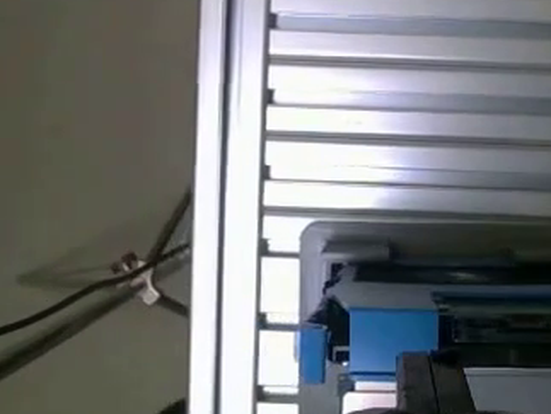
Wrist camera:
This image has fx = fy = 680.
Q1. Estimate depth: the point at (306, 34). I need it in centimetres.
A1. 36.0 centimetres.

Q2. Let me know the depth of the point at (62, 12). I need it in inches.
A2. 49.2 inches.

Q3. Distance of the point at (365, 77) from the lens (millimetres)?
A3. 355 millimetres.

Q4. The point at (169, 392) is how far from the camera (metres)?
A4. 1.241 metres.

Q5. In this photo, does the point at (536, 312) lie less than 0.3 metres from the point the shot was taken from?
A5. Yes.

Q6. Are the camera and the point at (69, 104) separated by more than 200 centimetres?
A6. No.

